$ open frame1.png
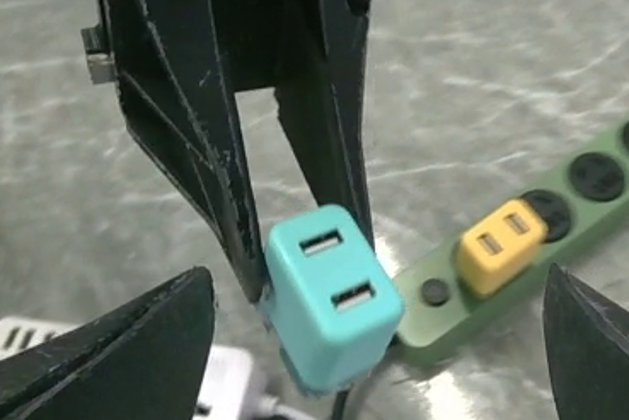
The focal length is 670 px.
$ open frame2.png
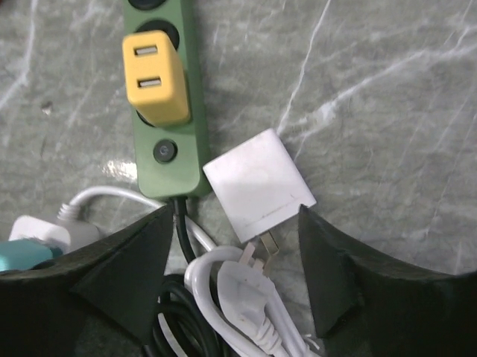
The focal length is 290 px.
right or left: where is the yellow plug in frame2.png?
Left

